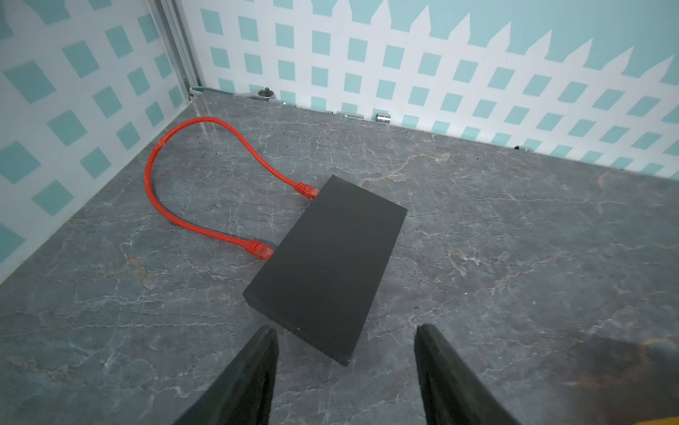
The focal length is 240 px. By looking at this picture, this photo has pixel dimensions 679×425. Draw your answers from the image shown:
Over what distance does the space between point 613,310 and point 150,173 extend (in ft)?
1.76

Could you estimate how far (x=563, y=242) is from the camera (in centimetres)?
30.5

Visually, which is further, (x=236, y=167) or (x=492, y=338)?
(x=236, y=167)

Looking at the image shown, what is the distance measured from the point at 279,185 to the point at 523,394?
1.005ft

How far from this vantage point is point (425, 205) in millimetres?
315

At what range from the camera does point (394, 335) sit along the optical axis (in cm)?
21.2

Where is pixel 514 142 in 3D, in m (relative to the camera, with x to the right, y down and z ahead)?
(0.337, -0.116, 0.464)

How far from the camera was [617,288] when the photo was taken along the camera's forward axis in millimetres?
272

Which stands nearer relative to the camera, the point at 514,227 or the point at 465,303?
the point at 465,303

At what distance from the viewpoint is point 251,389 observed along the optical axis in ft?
0.23

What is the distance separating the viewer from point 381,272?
0.722 ft

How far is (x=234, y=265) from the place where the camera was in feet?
0.77

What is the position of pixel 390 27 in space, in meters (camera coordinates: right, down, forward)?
(0.074, -0.254, 0.359)

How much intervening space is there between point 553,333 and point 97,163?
0.55 m

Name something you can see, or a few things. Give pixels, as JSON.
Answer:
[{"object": "bendy red cable", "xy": [148, 177]}]

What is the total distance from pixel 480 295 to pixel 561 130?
1.273ft

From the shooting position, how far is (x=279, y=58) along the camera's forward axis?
0.41m

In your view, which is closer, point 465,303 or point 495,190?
point 465,303
